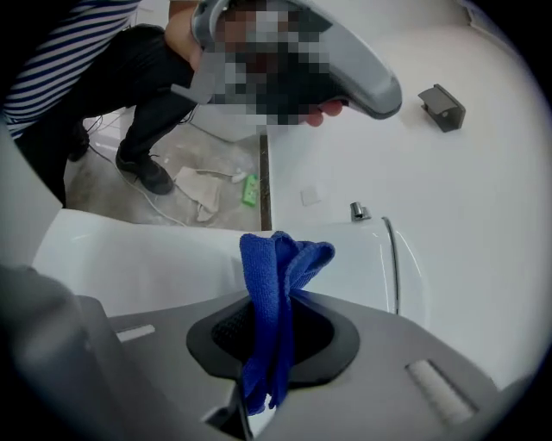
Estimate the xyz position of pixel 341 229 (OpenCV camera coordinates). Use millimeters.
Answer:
(100, 13, 187)

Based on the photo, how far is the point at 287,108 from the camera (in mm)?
94

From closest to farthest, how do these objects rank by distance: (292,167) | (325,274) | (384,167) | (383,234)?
(383,234)
(325,274)
(384,167)
(292,167)

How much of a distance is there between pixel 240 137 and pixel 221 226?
574mm

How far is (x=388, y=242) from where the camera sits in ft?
0.487

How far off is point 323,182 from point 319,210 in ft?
0.453

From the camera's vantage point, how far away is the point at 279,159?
0.805m

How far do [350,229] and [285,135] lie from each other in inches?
34.61

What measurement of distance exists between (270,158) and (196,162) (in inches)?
19.41

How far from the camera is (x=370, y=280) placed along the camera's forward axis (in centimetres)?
15.4

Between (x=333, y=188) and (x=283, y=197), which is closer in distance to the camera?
(x=333, y=188)

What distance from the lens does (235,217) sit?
0.667 metres

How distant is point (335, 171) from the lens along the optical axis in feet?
1.764

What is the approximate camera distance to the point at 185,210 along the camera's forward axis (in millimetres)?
487

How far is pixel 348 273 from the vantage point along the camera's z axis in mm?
171

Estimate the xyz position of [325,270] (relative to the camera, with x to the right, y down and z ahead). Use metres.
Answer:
(0.077, 0.076, 0.187)

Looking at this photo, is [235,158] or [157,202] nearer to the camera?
[157,202]

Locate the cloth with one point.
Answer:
[276,285]
